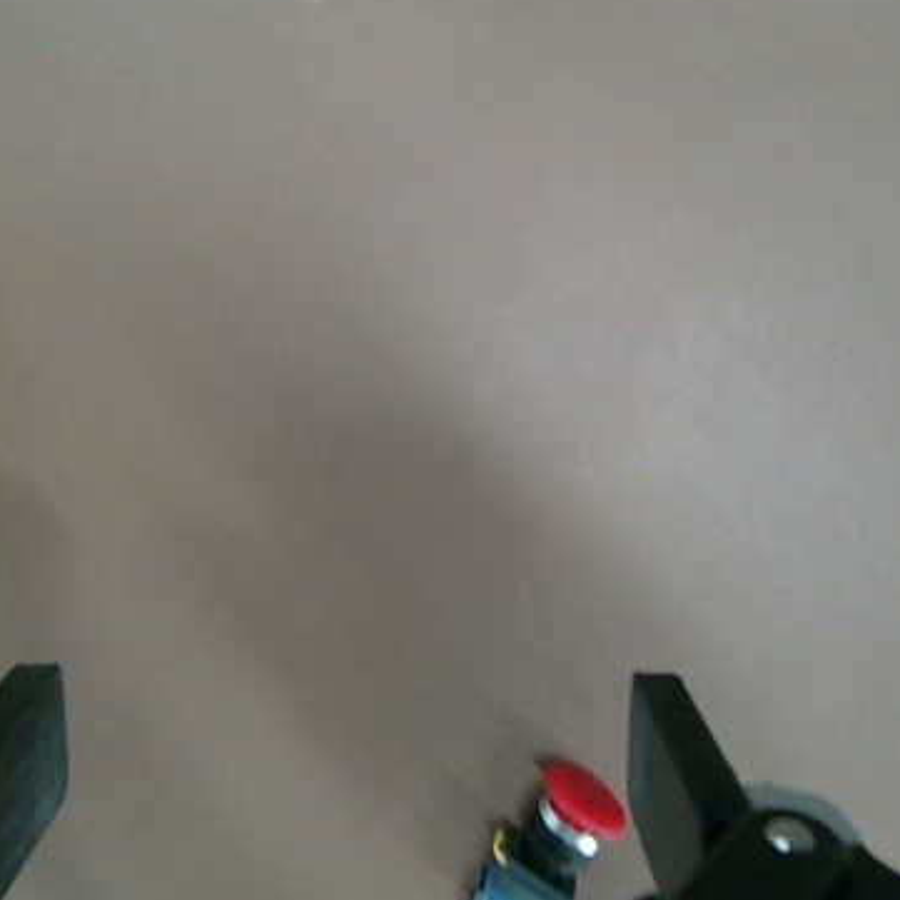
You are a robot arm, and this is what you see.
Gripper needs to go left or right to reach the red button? right
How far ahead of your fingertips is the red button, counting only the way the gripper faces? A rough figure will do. 21 cm
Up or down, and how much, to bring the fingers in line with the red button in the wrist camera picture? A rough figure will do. 15 cm down
